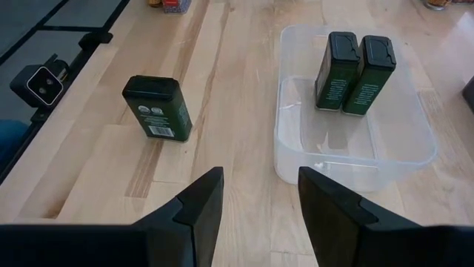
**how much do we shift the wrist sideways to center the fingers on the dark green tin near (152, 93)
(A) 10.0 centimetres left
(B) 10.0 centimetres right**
A

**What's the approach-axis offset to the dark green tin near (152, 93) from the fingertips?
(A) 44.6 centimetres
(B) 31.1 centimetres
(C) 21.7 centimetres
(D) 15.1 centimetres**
D

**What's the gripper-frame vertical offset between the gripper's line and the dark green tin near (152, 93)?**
0.8 centimetres up

